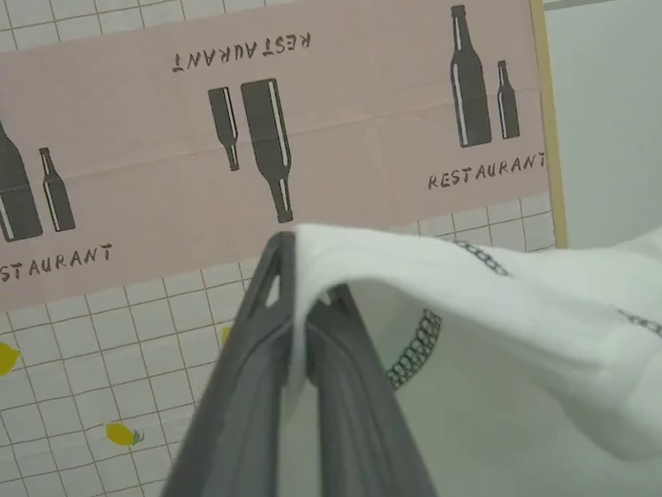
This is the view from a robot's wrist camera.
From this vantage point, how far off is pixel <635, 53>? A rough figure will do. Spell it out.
Eight hundred fifty-two millimetres
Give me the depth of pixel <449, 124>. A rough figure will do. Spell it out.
Six hundred twenty-five millimetres
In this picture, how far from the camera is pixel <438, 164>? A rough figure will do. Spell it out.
Six hundred thirty-three millimetres
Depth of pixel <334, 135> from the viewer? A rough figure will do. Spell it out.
Five hundred ninety-three millimetres
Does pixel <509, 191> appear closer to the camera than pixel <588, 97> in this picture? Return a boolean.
True
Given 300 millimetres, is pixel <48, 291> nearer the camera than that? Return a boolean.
False
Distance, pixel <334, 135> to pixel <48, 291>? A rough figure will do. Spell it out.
Four hundred twelve millimetres
